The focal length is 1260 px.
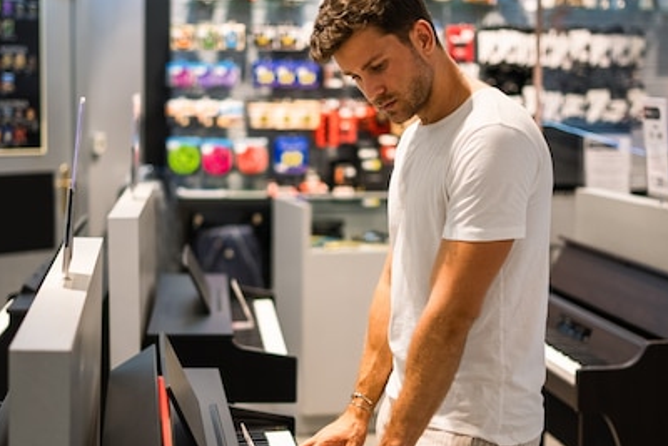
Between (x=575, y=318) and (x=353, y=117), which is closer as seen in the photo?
(x=575, y=318)

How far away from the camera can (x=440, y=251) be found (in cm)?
216

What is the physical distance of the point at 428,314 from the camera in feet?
6.95

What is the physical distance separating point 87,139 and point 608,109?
10.4ft

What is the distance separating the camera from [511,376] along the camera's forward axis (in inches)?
86.3

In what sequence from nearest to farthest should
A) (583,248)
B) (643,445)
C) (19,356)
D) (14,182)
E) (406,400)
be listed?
(19,356), (406,400), (643,445), (583,248), (14,182)

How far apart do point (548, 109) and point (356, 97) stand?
1.22 metres

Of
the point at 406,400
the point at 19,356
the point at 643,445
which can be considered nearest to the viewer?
the point at 19,356

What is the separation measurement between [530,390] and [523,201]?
350 millimetres

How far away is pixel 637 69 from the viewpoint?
25.7 feet

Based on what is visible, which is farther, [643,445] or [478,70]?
[478,70]

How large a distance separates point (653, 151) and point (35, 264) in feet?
14.0

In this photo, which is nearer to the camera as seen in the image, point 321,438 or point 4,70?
point 321,438

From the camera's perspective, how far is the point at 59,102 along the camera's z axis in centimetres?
746

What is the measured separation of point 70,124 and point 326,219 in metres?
1.68

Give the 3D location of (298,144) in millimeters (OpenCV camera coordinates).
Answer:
(-224, -489, 7821)

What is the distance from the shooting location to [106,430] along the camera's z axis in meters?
2.17

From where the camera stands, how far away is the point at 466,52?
7.85 m

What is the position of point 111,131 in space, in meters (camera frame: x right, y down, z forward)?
(-1.38, -0.57, 7.77)

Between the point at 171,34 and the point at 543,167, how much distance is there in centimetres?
587

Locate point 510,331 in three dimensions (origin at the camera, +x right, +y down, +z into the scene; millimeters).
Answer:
(306, 189, 2187)

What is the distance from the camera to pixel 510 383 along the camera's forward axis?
2.20 m

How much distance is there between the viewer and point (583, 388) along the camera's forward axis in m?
3.55
